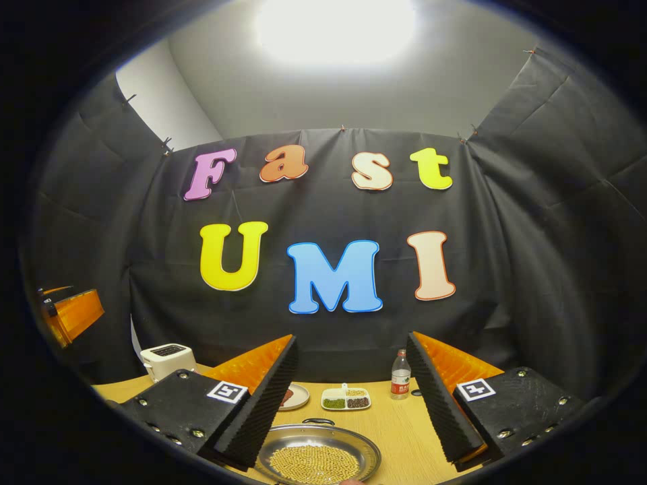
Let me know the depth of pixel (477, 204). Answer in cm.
75
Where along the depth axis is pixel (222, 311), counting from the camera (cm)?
79
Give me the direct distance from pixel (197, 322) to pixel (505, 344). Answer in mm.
1286
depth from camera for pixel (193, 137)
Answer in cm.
195
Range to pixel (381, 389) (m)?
0.59
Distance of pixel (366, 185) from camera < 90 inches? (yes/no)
Yes.
